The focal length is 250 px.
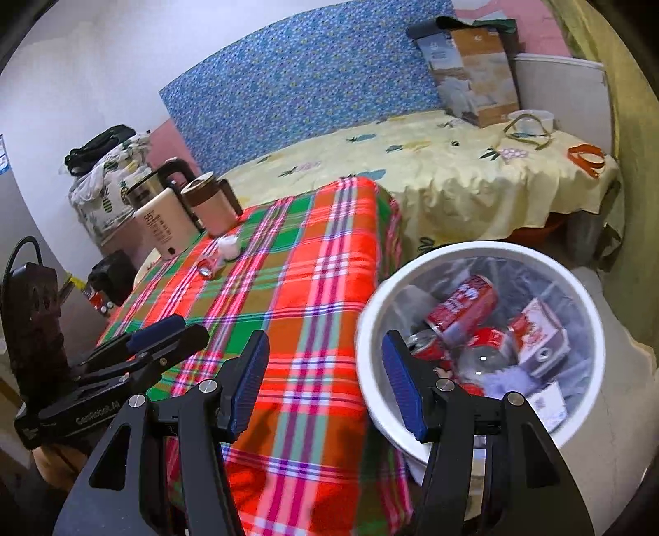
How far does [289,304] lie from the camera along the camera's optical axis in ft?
0.965

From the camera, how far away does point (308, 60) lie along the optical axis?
1061mm

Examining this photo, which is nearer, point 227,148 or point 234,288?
point 234,288

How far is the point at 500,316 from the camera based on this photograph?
0.263 meters

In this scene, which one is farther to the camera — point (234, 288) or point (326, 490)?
point (234, 288)

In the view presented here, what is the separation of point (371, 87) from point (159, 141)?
1375 millimetres

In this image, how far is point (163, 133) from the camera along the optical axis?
1265 millimetres

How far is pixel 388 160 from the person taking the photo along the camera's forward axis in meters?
0.773

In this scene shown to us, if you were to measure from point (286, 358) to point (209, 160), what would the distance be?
1.683 m

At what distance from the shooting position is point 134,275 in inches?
43.04

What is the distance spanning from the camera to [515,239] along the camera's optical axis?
592 mm

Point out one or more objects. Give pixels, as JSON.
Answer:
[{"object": "small carton", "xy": [540, 338]}]

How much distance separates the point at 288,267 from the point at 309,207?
179 millimetres

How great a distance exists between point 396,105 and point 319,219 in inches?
49.68

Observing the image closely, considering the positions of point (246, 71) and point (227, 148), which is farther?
point (227, 148)

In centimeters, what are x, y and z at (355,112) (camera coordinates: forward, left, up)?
(126.3, -19.7, 94.7)

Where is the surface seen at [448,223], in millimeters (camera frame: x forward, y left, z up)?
(602, -334, 134)

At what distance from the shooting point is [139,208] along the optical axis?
0.499 meters
